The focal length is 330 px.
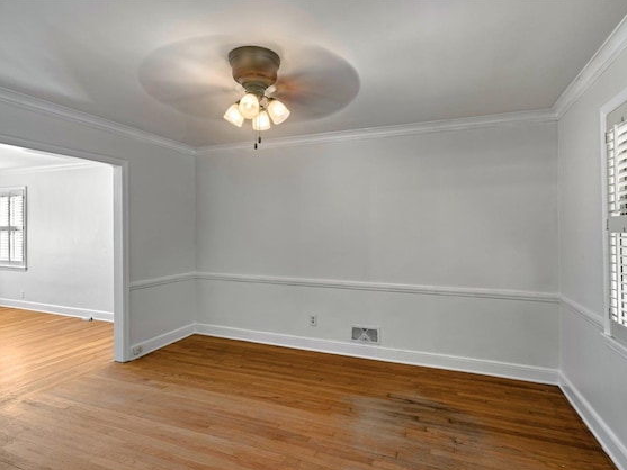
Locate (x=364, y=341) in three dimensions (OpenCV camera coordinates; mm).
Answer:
(568, 1183, 3605)

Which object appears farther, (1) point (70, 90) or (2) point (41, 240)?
(2) point (41, 240)

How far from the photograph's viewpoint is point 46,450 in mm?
2131

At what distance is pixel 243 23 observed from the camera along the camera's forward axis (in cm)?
171

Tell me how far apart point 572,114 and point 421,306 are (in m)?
2.12

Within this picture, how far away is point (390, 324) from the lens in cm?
350

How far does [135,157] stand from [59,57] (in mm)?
1667

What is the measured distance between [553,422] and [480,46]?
8.64 feet

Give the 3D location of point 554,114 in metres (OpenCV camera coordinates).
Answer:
(2.18, -1.09, 2.88)

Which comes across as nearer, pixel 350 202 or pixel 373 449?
pixel 373 449

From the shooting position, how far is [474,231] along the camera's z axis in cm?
318

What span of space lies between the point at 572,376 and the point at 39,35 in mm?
4335

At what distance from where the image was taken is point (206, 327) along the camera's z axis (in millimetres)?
4423

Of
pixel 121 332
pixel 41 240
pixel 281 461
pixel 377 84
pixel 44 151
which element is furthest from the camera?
pixel 41 240

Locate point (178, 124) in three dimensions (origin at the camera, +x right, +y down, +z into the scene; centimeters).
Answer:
(-139, -114, 341)

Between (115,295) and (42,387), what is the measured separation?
97cm

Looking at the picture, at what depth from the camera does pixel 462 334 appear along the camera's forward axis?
322 cm

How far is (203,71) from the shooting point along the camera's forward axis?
2.23 metres

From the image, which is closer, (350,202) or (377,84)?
(377,84)

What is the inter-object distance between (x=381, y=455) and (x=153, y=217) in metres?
3.38

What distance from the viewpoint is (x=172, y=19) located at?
168 centimetres

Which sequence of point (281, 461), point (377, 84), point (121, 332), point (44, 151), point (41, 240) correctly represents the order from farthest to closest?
point (41, 240) → point (121, 332) → point (44, 151) → point (377, 84) → point (281, 461)

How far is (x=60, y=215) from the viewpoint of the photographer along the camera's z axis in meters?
5.57
